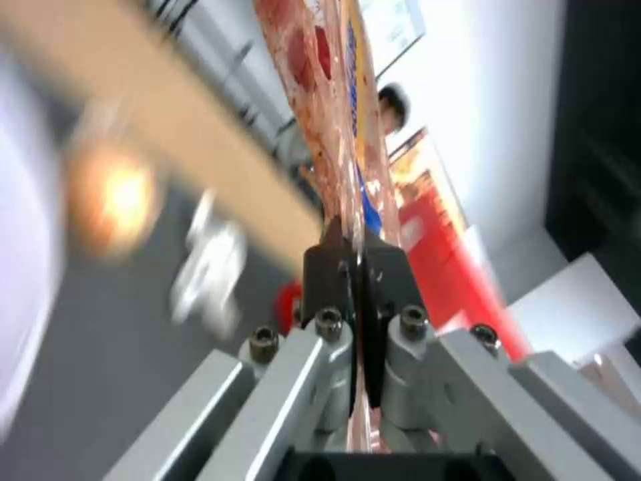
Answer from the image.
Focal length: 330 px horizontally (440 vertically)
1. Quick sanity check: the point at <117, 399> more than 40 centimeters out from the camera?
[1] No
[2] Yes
1
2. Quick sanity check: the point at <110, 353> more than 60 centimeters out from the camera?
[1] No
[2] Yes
1
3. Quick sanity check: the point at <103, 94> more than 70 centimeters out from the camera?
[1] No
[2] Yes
1
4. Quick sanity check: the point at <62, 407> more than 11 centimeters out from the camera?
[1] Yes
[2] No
1
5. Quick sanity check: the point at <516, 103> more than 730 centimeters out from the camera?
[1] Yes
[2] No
2
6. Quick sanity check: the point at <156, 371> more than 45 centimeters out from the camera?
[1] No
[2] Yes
1
